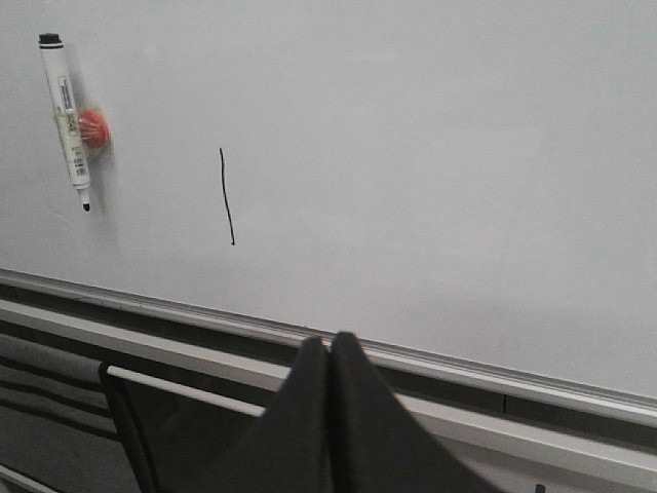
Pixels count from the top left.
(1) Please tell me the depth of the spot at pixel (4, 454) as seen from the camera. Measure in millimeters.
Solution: Looking through the camera, the spot at pixel (4, 454) is about 808 millimeters away.
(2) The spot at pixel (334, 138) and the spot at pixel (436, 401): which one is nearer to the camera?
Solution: Comparing the spot at pixel (334, 138) and the spot at pixel (436, 401), the smaller distance from the camera belongs to the spot at pixel (334, 138).
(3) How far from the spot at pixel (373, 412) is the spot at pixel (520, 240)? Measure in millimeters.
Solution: The segment joining the spot at pixel (520, 240) and the spot at pixel (373, 412) has a length of 242 millimeters.
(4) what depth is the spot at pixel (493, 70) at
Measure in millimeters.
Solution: The spot at pixel (493, 70) has a depth from the camera of 264 millimeters.
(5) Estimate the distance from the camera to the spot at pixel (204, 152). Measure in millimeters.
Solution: Looking through the camera, the spot at pixel (204, 152) is about 367 millimeters away.
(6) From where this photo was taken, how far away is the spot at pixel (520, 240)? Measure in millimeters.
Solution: The spot at pixel (520, 240) lies at roughly 297 millimeters from the camera.
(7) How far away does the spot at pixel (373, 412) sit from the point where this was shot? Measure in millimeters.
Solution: The depth of the spot at pixel (373, 412) is 80 millimeters.
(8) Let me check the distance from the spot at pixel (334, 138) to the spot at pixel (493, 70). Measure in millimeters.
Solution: The segment joining the spot at pixel (334, 138) and the spot at pixel (493, 70) has a length of 102 millimeters.
